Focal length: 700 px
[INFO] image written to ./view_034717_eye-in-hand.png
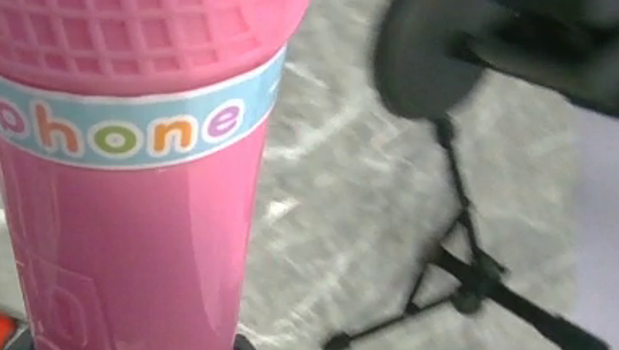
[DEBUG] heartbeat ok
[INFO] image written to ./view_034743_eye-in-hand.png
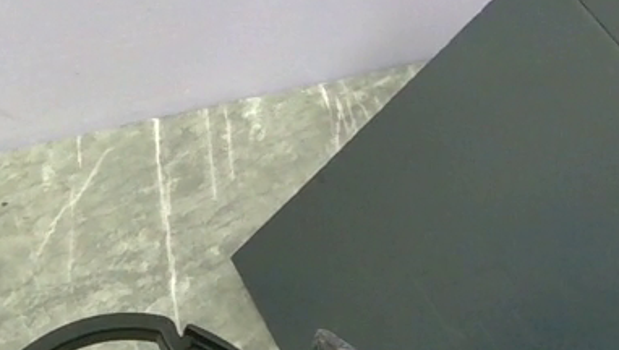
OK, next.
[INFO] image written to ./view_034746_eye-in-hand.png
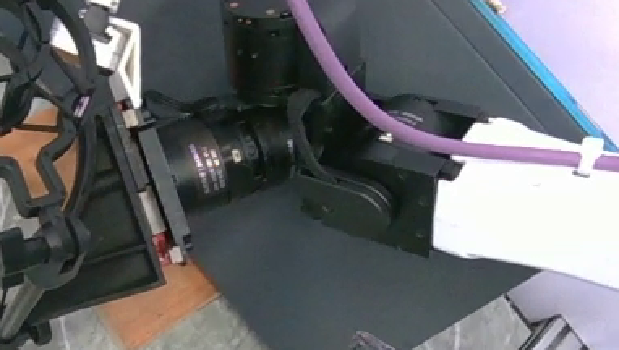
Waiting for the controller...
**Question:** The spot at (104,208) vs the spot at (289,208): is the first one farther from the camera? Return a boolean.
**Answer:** false

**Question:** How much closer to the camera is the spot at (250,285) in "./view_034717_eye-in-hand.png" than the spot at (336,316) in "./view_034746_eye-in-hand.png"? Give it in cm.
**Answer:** 7.6 cm

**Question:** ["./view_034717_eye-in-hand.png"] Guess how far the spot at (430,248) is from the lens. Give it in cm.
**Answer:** 57.8 cm

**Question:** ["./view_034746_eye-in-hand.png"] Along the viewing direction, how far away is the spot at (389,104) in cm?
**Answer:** 41.9 cm

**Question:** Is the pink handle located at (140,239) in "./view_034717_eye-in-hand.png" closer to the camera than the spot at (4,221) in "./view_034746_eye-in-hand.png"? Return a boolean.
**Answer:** true

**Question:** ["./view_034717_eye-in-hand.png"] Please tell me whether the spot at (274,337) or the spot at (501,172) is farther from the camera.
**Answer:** the spot at (501,172)

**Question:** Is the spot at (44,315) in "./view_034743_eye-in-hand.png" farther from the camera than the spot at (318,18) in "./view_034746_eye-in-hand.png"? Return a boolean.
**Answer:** true

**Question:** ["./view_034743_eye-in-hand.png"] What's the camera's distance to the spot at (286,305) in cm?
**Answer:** 47.8 cm

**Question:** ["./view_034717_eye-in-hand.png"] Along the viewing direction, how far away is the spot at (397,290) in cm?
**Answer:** 59.1 cm

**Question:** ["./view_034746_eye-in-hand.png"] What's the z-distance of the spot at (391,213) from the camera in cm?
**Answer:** 38.1 cm

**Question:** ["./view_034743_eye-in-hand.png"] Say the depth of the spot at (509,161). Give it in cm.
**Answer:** 38.2 cm

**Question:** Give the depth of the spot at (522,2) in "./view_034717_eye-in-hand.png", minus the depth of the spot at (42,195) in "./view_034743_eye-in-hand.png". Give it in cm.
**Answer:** -31.4 cm

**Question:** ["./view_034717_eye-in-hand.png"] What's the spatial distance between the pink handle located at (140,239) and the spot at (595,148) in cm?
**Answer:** 63.6 cm

